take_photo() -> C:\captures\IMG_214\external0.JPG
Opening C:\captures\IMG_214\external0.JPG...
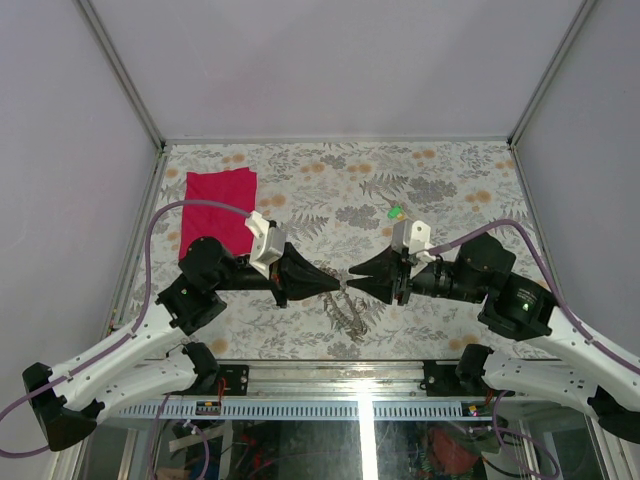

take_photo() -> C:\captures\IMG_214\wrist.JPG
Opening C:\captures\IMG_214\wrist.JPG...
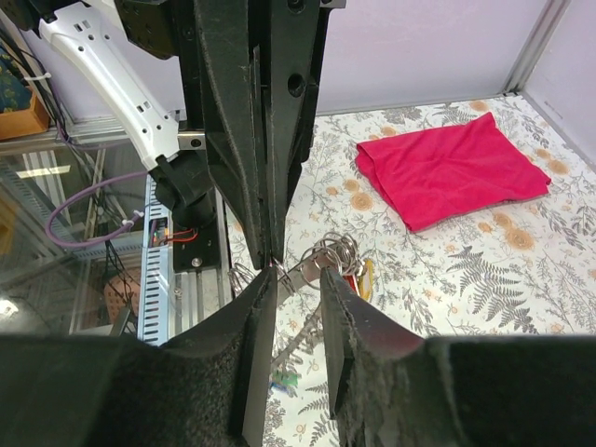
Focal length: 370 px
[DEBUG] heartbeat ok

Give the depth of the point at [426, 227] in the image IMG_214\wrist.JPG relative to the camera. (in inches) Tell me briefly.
It's about 23.7 inches away.
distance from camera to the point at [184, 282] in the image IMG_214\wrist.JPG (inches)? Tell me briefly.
Somewhere near 21.0 inches.
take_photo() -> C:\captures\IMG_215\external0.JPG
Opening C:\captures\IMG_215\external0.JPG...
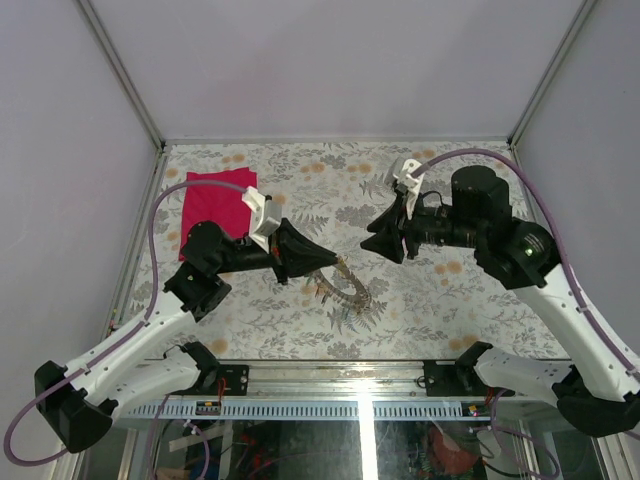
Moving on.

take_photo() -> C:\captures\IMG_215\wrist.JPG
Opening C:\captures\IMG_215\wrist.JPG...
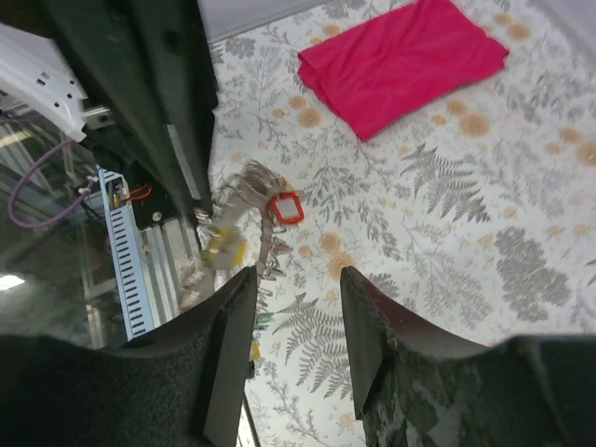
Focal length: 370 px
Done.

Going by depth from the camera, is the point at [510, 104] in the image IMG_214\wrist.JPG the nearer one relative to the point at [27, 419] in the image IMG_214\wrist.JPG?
Nope
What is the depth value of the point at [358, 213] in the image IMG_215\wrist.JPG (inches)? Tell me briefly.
Looks like 21.3 inches.
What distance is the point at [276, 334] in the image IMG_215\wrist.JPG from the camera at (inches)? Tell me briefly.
19.3 inches, roughly.
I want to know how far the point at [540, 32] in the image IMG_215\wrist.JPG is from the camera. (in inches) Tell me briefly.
24.9 inches from the camera.
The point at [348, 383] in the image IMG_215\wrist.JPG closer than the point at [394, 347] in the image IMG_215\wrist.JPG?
Nope
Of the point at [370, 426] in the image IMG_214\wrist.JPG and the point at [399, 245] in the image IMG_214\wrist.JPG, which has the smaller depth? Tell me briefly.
Closer: the point at [370, 426] in the image IMG_214\wrist.JPG
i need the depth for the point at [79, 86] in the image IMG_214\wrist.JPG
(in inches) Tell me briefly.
About 26.9 inches.
